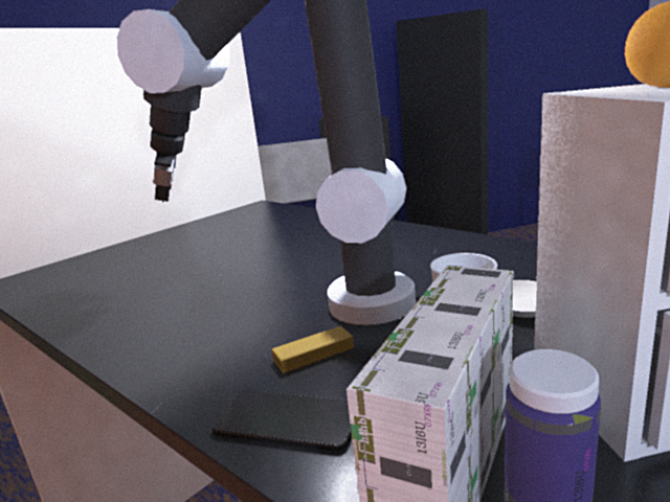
**Depth of the block near x=312, y=348 minus depth of the box near x=437, y=393? A rough figure will do.**
~335 mm

**does point x=624, y=416 sit closer to the lens than the jar near x=551, y=428 does
(yes/no)**
no

**Point x=276, y=439 vs point x=661, y=76: how much deeper into the scene is the first? A rough figure will do.**
~91 mm

